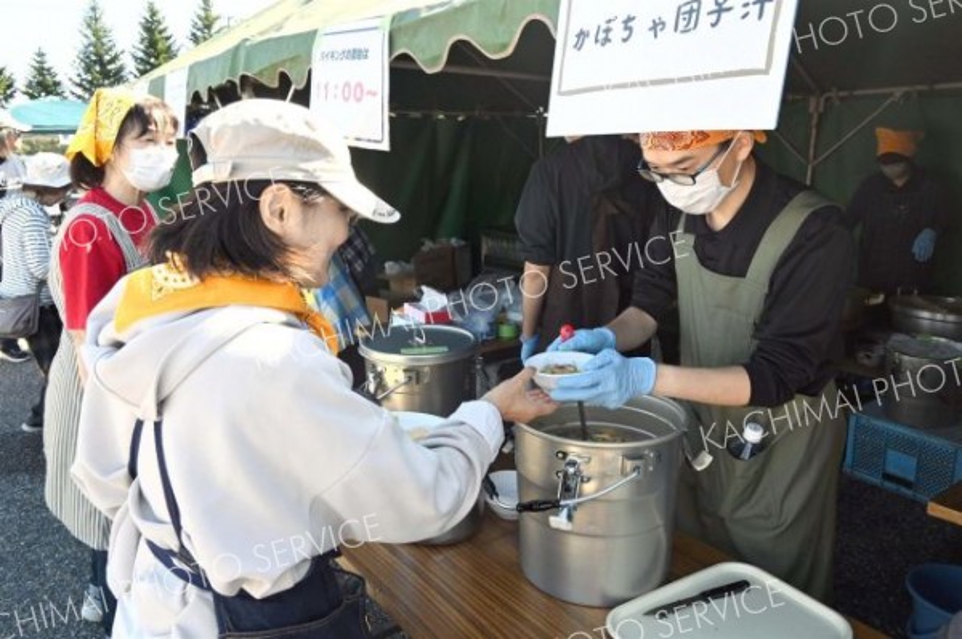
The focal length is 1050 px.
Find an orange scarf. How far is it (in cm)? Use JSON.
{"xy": [212, 295], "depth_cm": 155.1}
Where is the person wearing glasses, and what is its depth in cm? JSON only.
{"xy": [741, 346], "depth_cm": 214.6}
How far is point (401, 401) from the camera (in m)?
2.333
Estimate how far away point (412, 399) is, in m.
2.323
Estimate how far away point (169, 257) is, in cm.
159.0
